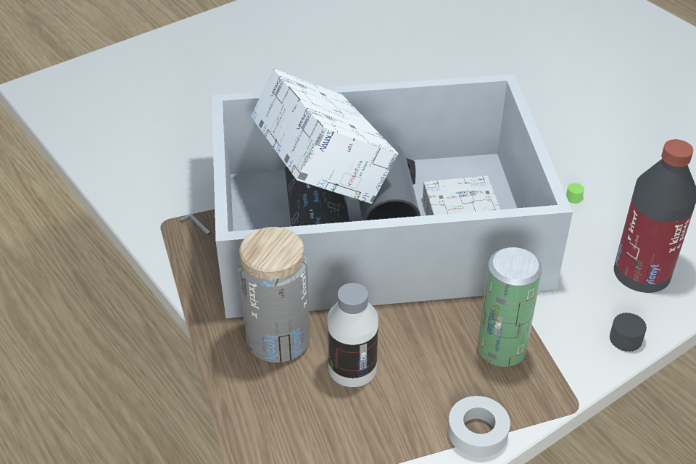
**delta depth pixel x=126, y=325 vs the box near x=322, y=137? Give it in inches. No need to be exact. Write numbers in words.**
forty-two inches

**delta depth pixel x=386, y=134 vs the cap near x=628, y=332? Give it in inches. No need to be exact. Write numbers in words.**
eight inches

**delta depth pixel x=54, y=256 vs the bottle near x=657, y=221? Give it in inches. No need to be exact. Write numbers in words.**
forty-seven inches

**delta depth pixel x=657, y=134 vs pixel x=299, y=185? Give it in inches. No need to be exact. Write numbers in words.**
seven inches

